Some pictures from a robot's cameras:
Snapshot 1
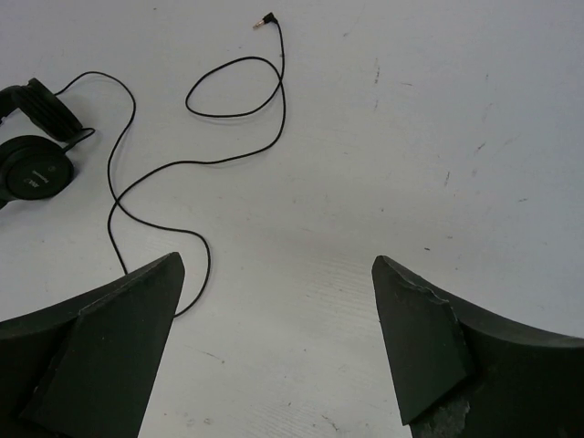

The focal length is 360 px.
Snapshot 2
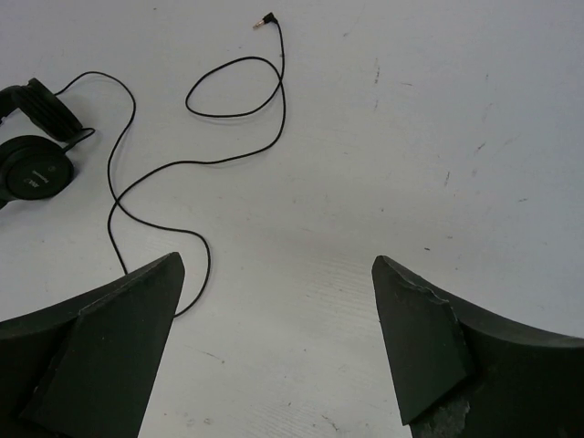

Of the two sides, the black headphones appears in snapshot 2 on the left.
